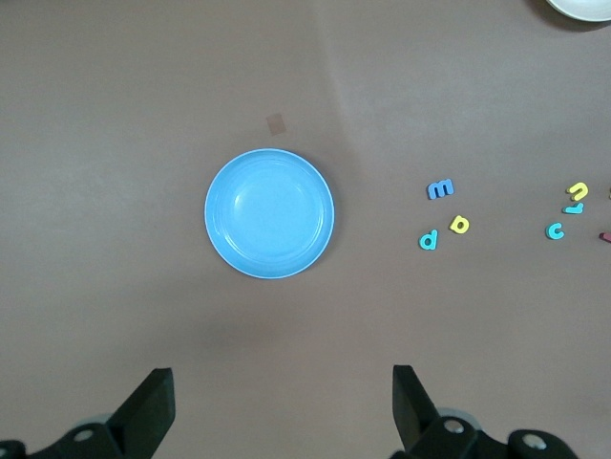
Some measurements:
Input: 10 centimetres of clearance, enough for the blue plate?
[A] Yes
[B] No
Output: B
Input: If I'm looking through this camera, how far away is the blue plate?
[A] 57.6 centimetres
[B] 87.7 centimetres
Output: A
